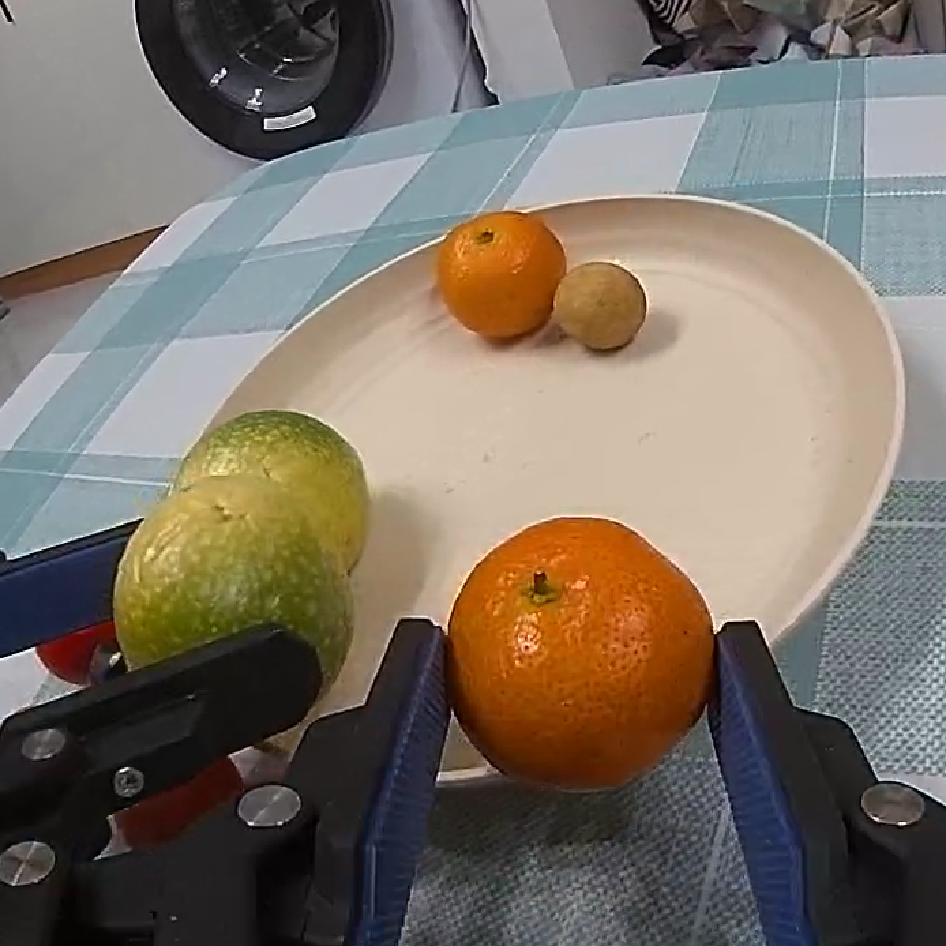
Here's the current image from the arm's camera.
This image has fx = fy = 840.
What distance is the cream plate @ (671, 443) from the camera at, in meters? 0.212 meters, roughly.
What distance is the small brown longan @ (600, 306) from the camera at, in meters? 0.234 meters, roughly.
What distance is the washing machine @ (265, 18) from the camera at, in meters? 1.303 meters, roughly.
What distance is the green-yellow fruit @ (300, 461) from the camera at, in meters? 0.189 meters, roughly.
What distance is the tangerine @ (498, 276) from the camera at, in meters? 0.245 meters, roughly.
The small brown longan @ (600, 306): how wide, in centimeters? Probably around 2.7 centimeters.
